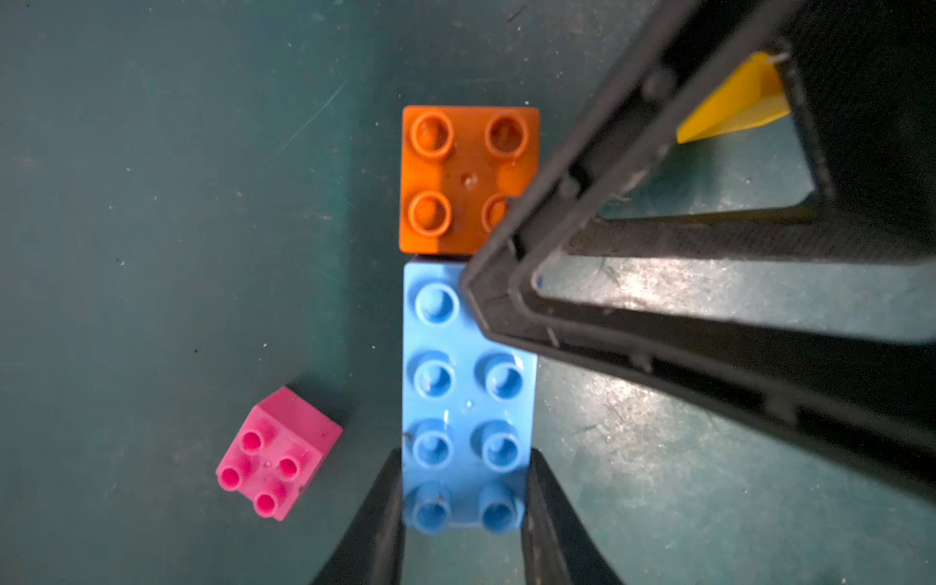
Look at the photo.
**Question:** Is it untrue that the pink square studded plastic brick @ x=278, y=452 is not left of the blue brick @ x=469, y=379? Return JSON.
**Answer:** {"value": "yes"}

**Question:** If someone pokes the right side of the pink square studded plastic brick @ x=278, y=452 from the camera's perspective, does it slide farther or closer with respect to the blue brick @ x=469, y=379? Return JSON.
**Answer:** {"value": "farther"}

